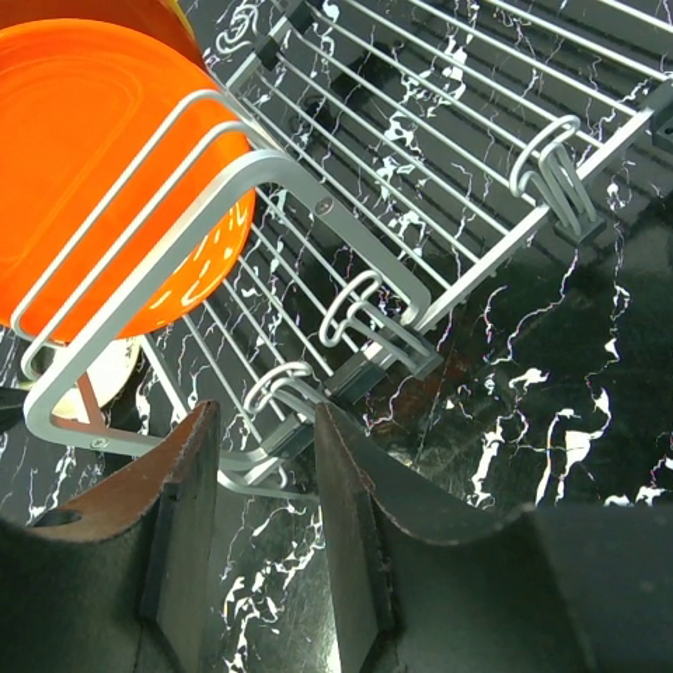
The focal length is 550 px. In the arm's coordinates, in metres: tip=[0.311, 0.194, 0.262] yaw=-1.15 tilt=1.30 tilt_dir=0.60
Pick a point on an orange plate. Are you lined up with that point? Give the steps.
Orange plate: pixel (28, 125)
Going straight down, the gripper lands at: (486, 493)
Error right in the image ≈ -0.097 m
Error up in the image ≈ 0.129 m
Image right, in the arm's axes = (cos(yaw), sin(yaw)) = (cos(-1.15), sin(-1.15)) = (0.408, -0.913)
Image up, in the arm's axes = (-sin(yaw), cos(yaw)) = (0.913, 0.408)
Move = error right * image right + error up * image up = -0.097 * (0.408, -0.913) + 0.129 * (0.913, 0.408) = (0.078, 0.141) m
Target = tip + move = (0.311, 0.194) + (0.078, 0.141) = (0.389, 0.335) m
Length of the move = sqrt(0.078^2 + 0.141^2) = 0.161 m
Lined up (within 0.02 m)? 0.161 >= 0.02, so no
